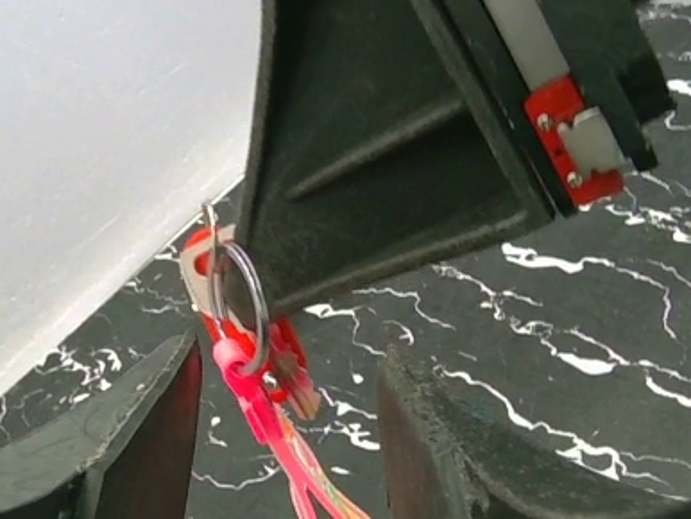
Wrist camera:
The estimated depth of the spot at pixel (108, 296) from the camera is 568mm.
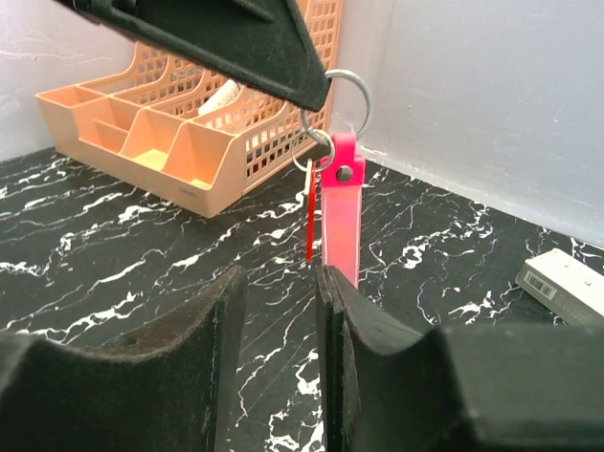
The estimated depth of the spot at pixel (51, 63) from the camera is 585mm.
